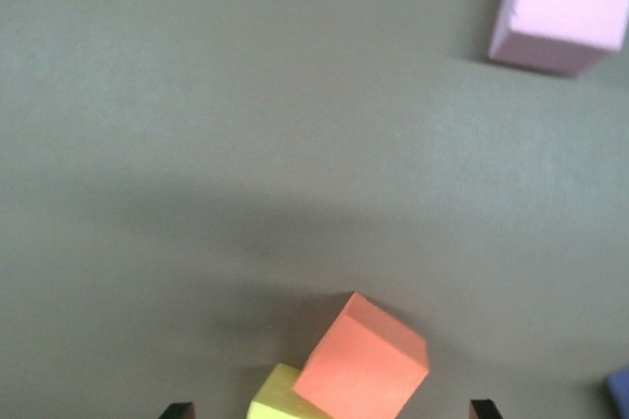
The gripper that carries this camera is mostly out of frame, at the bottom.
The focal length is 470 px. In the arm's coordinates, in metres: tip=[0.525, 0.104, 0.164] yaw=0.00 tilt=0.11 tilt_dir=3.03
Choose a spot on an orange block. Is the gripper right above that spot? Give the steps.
Orange block: at (363, 366)
Where the gripper would land: (366, 315)
Offset right in the image ≈ -0.001 m
Offset up in the image ≈ -0.028 m
Image right, in the arm's axes = (cos(yaw), sin(yaw)) = (cos(0.00), sin(0.00)) = (1.000, 0.000)
Image up, in the arm's axes = (-sin(yaw), cos(yaw)) = (0.000, 1.000)
Move = offset right × image right + offset up × image up = -0.001 × (1.000, 0.000) + (-0.028) × (0.000, 1.000) = (-0.001, -0.028) m
Goal = tip + move = (0.525, 0.104) + (-0.001, -0.028) = (0.524, 0.076) m
Length of the move = √((-0.001)² + (-0.028)²) = 0.028 m
Lined up (within 0.02 m)? 0.028 ≥ 0.02, so no
